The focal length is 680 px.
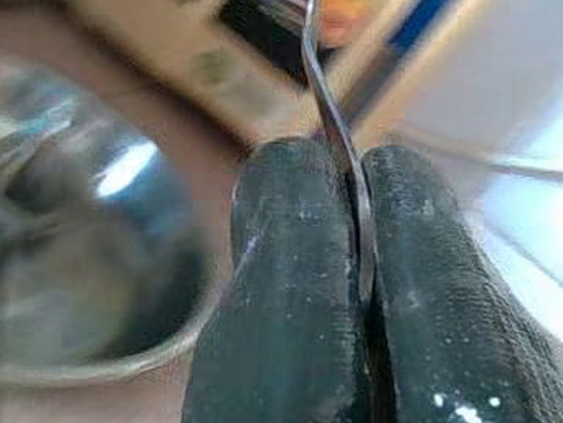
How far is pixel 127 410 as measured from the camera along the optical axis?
0.218 metres

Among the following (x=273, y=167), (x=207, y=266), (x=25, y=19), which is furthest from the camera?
(x=25, y=19)

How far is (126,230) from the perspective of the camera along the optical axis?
0.272m

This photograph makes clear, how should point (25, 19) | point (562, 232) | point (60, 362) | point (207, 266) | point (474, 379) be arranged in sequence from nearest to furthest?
point (474, 379) < point (60, 362) < point (207, 266) < point (25, 19) < point (562, 232)

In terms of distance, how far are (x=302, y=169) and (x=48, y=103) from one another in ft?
0.736

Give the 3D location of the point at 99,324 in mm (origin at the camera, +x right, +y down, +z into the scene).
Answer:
(-63, 39, 237)

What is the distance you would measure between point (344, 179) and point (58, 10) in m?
0.378

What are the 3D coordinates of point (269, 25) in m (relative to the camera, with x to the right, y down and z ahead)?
(-0.007, -0.106, 0.372)

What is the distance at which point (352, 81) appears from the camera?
36.9 centimetres

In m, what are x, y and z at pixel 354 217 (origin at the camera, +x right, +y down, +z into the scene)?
(0.009, 0.001, 0.078)

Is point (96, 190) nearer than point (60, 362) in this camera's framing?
No

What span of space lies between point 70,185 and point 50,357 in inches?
3.26

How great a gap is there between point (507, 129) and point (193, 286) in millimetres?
355

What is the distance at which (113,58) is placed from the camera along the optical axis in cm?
40.5

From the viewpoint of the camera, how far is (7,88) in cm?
27.2

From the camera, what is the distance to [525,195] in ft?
1.756

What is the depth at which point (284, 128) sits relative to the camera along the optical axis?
0.391 m

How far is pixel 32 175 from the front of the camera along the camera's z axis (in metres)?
0.266

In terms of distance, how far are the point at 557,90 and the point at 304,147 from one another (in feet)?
1.551

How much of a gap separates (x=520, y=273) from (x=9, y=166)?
0.432m

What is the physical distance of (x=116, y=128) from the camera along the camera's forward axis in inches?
11.27

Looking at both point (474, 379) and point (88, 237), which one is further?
point (88, 237)

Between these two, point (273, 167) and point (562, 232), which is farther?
point (562, 232)
